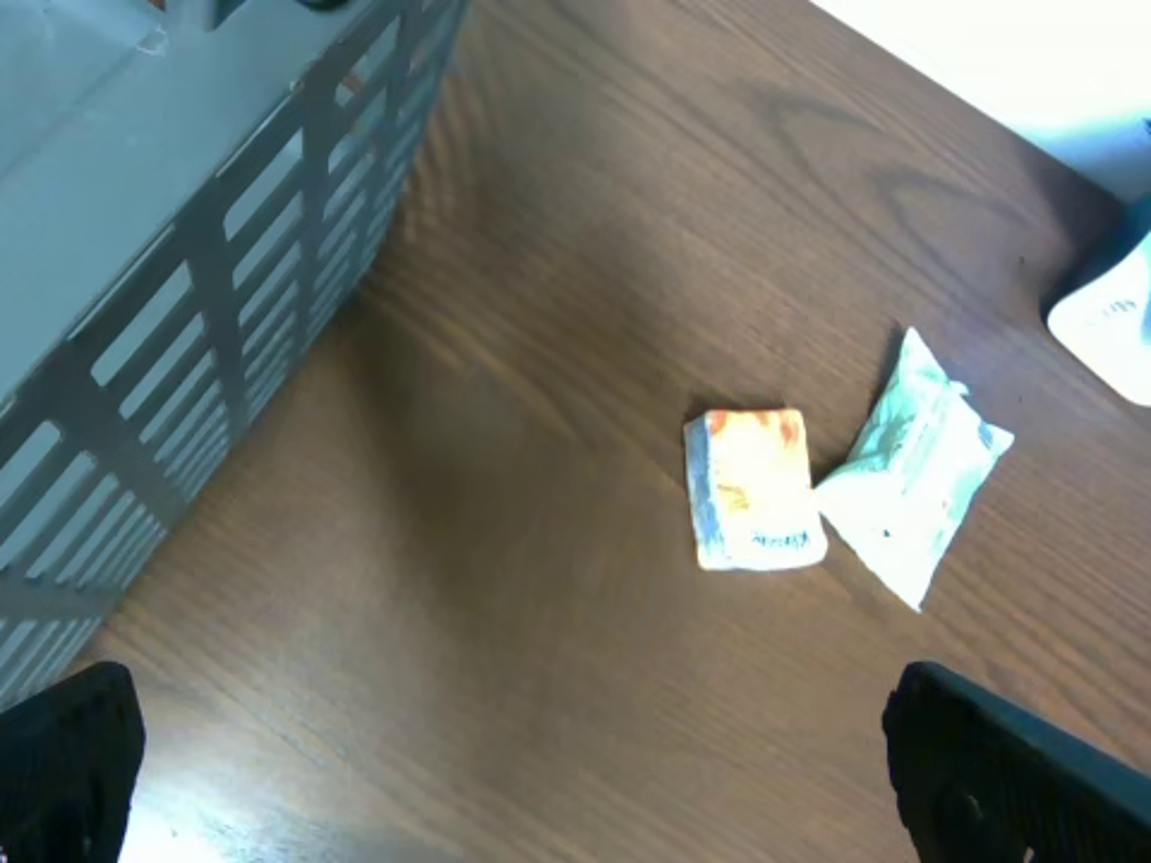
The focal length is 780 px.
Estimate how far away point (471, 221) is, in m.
0.402
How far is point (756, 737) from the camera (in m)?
0.362
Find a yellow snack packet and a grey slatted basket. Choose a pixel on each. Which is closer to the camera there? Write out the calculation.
Yellow snack packet: at (749, 456), depth ~ 36.9 cm
Grey slatted basket: at (142, 408), depth ~ 17.7 cm
Compare the depths: 17.7 < 36.9
Answer: grey slatted basket
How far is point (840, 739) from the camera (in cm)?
37.0
